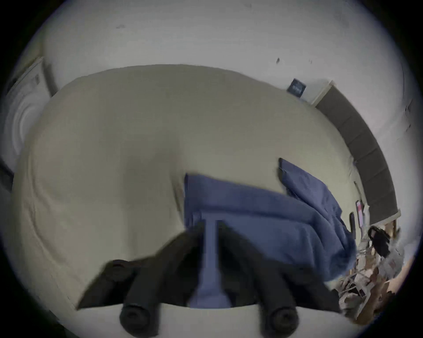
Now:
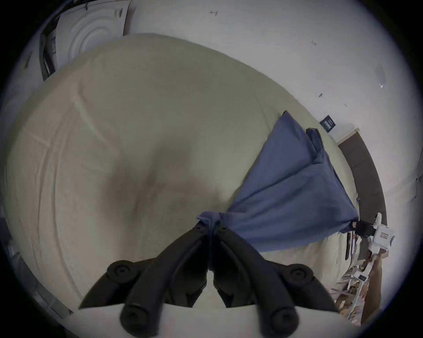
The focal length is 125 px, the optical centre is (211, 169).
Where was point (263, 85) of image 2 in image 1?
[190, 91]
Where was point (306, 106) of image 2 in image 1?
[265, 78]
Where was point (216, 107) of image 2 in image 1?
[112, 216]
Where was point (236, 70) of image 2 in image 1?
[150, 90]
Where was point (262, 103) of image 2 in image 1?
[180, 142]
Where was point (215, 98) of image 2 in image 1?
[109, 198]
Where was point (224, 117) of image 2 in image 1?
[122, 228]
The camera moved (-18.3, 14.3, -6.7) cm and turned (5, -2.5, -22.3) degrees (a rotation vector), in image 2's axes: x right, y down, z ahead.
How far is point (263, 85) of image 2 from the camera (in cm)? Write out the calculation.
Match in image 1: (190, 91)
Lens distortion: too large to triangulate
Depth ≈ 43.6 cm
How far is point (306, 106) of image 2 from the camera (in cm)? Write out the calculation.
Match in image 1: (265, 78)
Lens distortion: too large to triangulate
Depth ≈ 76.1 cm
